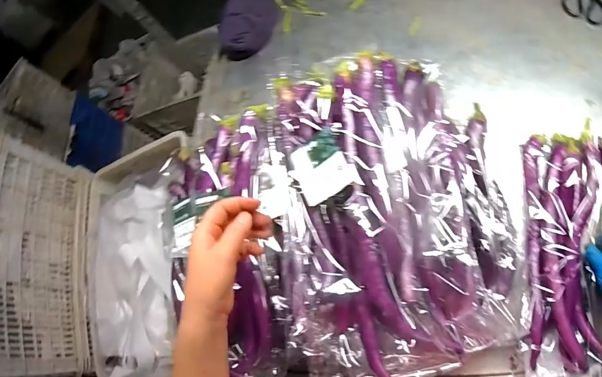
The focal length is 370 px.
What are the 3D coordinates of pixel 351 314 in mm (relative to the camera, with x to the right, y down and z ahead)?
(56, 148, 412)

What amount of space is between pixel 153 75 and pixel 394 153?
68.17 inches

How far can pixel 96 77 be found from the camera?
69.11 inches

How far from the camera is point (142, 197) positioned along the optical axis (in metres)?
0.856

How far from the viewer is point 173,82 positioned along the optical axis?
6.169 ft

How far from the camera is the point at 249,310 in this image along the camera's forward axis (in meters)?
0.452

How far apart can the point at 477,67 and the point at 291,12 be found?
42.5cm

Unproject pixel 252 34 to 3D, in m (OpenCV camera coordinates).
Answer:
(-0.122, -0.330, 0.752)

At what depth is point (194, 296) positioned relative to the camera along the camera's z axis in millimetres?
323

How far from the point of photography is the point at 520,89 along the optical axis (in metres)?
0.534

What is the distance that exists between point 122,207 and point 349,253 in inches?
27.53

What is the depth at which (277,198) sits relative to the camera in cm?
49.4

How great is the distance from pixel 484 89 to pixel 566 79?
0.162 m

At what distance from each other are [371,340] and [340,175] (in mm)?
188

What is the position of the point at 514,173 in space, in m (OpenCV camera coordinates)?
(0.315, -0.030, 0.483)

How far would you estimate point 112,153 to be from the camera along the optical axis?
4.514ft

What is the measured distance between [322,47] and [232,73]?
0.207m

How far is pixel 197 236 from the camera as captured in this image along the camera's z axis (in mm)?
347
